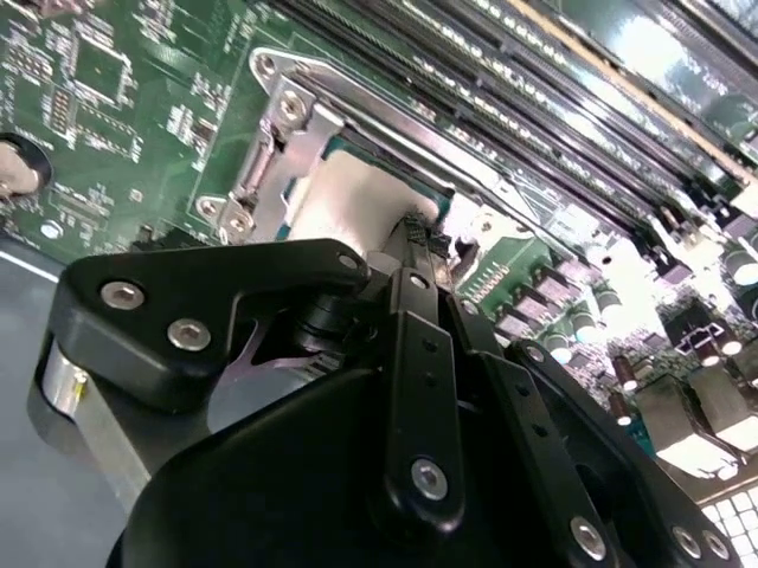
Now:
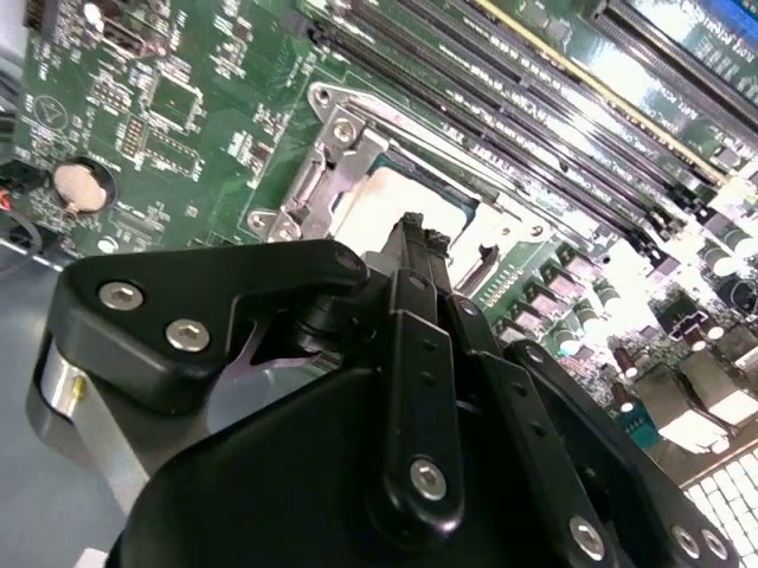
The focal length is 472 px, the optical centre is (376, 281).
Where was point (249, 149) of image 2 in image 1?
[190, 127]
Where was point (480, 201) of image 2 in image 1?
[455, 191]
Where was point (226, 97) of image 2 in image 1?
[158, 65]
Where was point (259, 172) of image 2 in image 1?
[204, 153]
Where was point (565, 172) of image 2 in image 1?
[558, 158]
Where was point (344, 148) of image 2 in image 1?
[293, 127]
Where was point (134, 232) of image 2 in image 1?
[78, 217]
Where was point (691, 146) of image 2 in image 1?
[716, 128]
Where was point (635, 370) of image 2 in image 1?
[635, 383]
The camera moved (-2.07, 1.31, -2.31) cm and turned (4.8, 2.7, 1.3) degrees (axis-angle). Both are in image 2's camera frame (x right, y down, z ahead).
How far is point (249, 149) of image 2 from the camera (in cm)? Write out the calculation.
Same point in image 1: (190, 127)
Lens distortion: small
Corrected for the turn = (190, 127) rotated by (-4.8, -2.7, -1.3) degrees = (165, 172)
Shift in x = 165 - 249 = -84 px
Pixels from centre = 165 - 376 = -211 px
Depth = (focal length · move right - pixels from centre · move ahead) / shift = (472 · (-2.07) - (-211) · (-2.31)) / (-84) = (-977.04 - 487.41) / (-84) = -1464.45 / (-84) = 17.4 cm
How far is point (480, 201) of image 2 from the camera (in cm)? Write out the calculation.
Same point in image 1: (455, 191)
Lens distortion: small
Corrected for the turn = (455, 191) rotated by (-4.8, -2.7, -1.3) degrees = (430, 230)
Shift in x = 430 - 480 = -50 px
Pixels from centre = 430 - 376 = 54 px
Depth = (focal length · move right - pixels from centre · move ahead) / shift = (472 · (-2.07) - 54 · (-2.31)) / (-50) = (-977.04 - (-124.74)) / (-50) = -852.3 / (-50) = 17.0 cm
